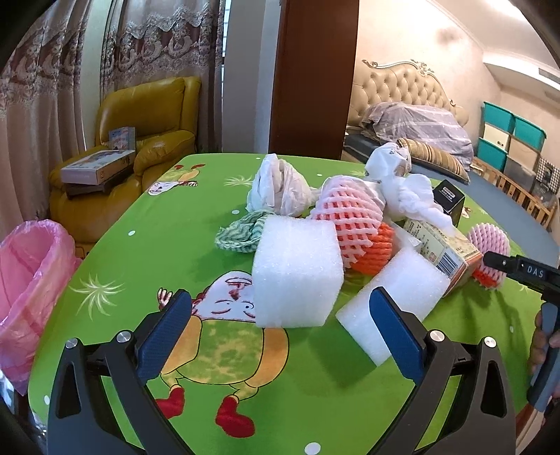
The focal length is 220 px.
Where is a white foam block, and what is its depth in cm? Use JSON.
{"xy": [298, 271], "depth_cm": 11.9}
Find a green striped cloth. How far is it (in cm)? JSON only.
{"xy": [242, 236], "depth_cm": 19.7}
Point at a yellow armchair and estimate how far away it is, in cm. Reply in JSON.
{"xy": [162, 109], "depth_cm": 108.5}
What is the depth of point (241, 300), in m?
0.17
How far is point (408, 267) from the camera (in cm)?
13.9
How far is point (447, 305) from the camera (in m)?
0.17
